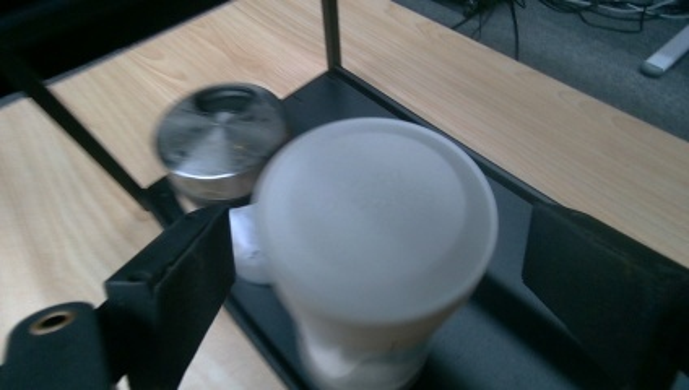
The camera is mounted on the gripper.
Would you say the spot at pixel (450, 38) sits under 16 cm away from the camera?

no

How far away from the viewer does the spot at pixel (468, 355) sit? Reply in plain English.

I'd say 18.9 cm.

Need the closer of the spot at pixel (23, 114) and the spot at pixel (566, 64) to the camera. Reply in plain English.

The spot at pixel (23, 114), I think.

